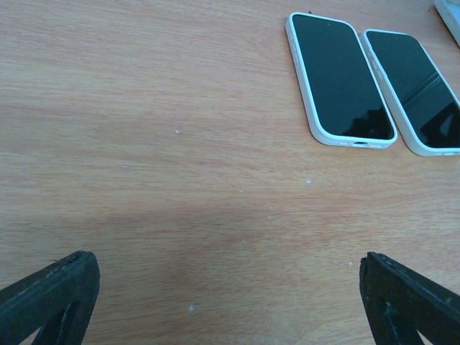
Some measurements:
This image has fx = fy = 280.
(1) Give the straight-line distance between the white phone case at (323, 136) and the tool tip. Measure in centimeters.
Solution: 15.1
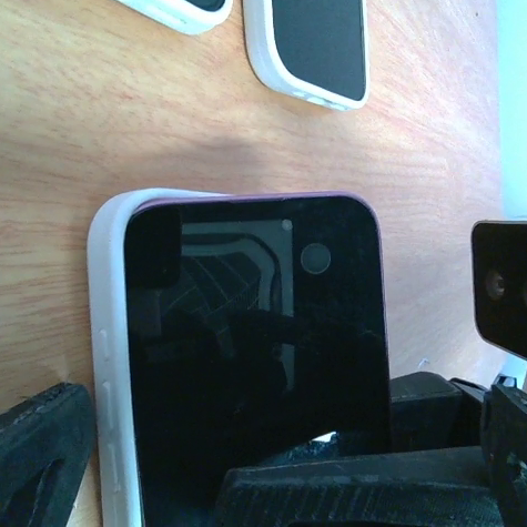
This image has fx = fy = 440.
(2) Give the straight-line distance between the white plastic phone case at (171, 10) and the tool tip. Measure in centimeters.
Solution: 10.3
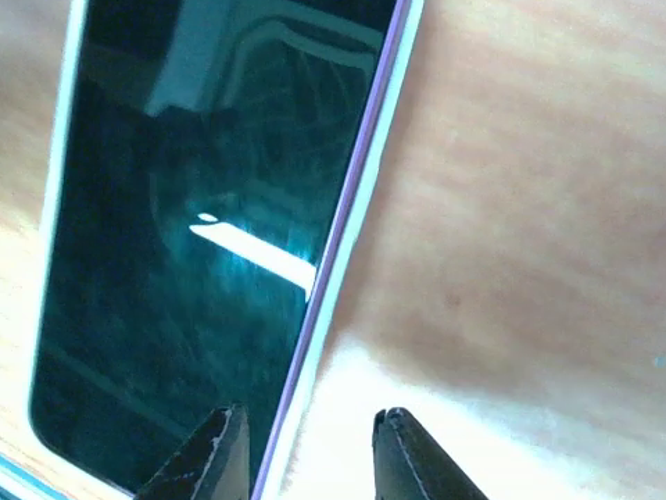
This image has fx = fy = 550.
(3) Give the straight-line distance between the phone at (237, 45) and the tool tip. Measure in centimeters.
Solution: 8.1
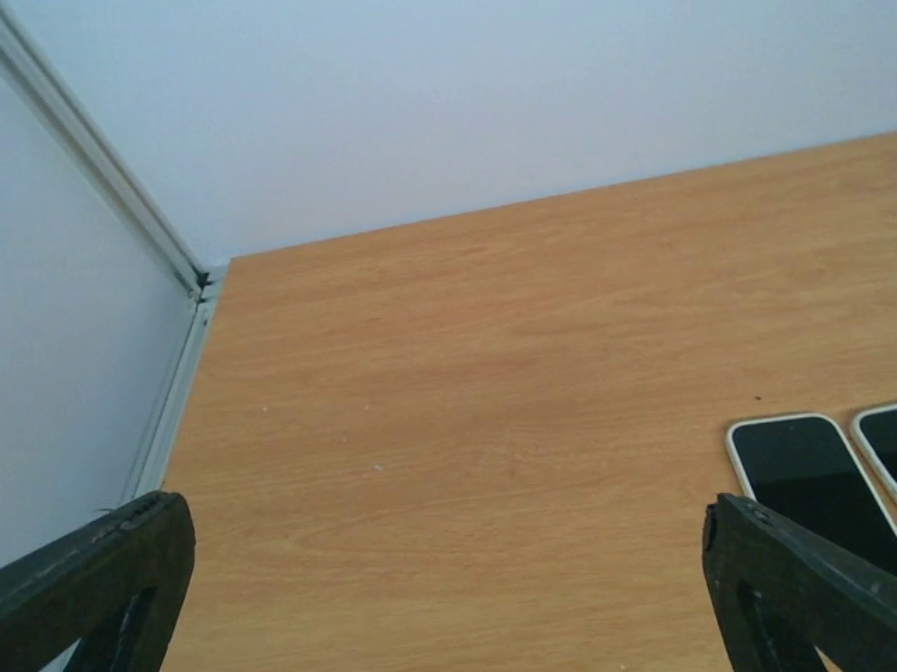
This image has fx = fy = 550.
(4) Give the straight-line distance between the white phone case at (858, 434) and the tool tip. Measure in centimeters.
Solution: 40.2
